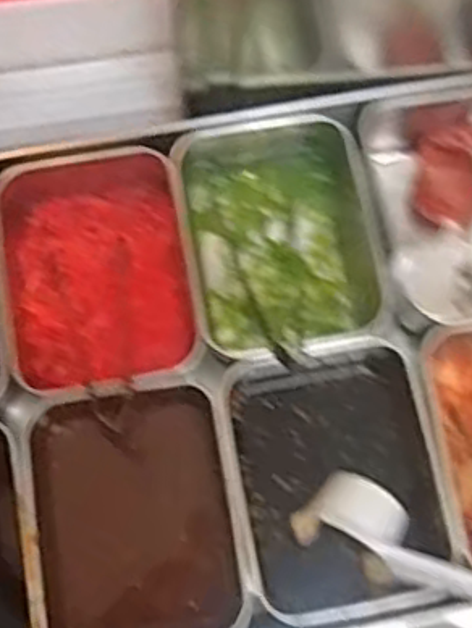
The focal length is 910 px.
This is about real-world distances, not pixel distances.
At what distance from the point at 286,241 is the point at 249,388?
0.096m

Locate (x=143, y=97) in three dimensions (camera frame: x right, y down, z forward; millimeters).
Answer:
(-57, -132, 548)

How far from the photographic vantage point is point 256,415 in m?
0.534

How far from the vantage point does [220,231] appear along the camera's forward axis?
56.1 centimetres

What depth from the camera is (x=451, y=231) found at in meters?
0.551

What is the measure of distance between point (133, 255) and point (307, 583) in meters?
0.215

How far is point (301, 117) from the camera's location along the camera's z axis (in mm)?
529

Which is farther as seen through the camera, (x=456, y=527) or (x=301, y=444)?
(x=301, y=444)

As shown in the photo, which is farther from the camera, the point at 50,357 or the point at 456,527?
the point at 50,357

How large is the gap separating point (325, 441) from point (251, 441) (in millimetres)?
43

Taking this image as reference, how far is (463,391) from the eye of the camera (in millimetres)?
542

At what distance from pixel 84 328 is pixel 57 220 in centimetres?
6.8

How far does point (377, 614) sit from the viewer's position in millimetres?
469

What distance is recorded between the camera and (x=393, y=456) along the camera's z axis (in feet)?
1.722

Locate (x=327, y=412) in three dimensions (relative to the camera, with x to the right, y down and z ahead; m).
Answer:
(0.052, 0.056, 0.531)

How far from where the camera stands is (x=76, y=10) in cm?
50.7

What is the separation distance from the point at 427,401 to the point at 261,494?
0.110 meters

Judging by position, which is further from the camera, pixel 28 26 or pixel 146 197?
pixel 146 197

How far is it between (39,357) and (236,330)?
0.384 ft

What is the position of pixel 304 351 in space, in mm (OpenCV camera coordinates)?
(37, 19, 492)

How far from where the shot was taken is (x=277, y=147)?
565mm
